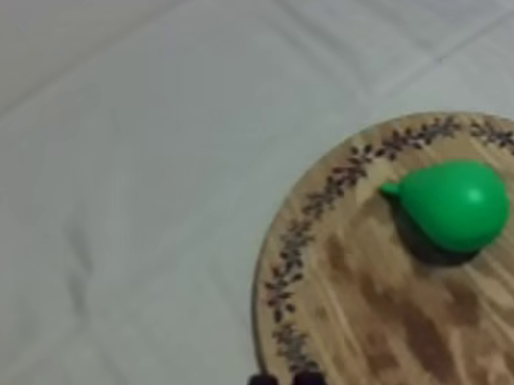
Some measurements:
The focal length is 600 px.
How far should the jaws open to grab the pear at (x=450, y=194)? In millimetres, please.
about 71 millimetres

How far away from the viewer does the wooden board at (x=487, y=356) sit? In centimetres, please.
about 39.2 centimetres

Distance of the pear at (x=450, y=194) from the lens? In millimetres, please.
about 404 millimetres

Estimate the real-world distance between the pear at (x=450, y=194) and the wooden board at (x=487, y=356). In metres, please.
about 0.117 metres

